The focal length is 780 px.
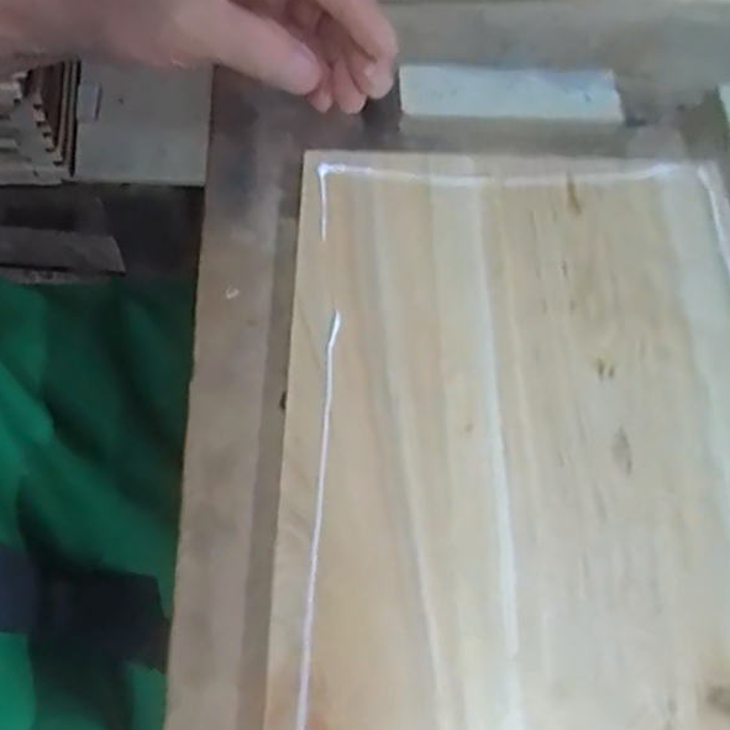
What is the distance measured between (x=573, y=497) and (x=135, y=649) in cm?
22.5

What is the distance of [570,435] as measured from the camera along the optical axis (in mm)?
327

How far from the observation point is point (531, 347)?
0.34 metres

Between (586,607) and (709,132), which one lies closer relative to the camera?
(586,607)

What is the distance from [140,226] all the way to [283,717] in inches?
23.15

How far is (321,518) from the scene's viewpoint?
11.86 inches

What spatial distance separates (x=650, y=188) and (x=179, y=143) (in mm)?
427

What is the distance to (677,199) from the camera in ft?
1.22

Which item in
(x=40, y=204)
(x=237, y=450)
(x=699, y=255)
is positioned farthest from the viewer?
(x=40, y=204)

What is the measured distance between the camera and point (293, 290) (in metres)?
0.34

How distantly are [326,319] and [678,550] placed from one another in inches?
6.45

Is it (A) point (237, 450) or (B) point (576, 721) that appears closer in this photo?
(B) point (576, 721)

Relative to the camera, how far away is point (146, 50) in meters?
0.31

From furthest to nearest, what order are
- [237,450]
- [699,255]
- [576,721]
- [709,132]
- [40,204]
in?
[40,204] → [709,132] → [699,255] → [237,450] → [576,721]

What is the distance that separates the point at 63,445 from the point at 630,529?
10.33 inches

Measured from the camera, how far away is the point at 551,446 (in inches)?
12.80

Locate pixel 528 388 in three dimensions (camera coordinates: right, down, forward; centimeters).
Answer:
(6.7, 1.0, 33.6)

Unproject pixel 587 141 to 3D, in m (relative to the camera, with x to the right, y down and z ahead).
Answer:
(0.104, -0.106, 0.384)

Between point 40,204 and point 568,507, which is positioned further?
point 40,204

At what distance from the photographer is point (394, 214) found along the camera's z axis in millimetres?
355

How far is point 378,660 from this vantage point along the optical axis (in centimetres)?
28.2

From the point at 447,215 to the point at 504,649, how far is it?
0.18 metres

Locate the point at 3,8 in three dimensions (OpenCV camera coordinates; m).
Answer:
(-0.157, -0.155, 0.327)
